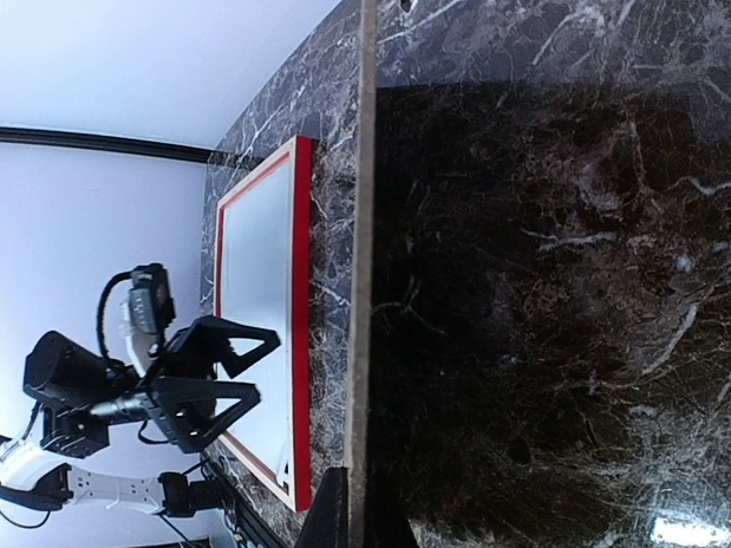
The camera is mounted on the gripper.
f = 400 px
<question>What's the z-distance of the spot at 23,408 from the camera?</question>
<answer>Around 63.8 centimeters</answer>
<question>does the camera sit more than 20 centimeters from the spot at 385,37</question>
<answer>Yep</answer>
<question>Let me check the distance from the spot at 385,37 to the spot at 23,408.</question>
<answer>Around 98.4 centimeters</answer>
<question>Give me the depth of the spot at 521,250.</question>
<answer>Around 22.6 centimeters</answer>
<question>Q: distance between the spot at 458,165 and the spot at 82,299?</question>
<answer>Around 86.5 centimeters</answer>
<question>Is it the case that the spot at 82,299 is closer to the camera than the spot at 458,165?</question>
<answer>Nope</answer>
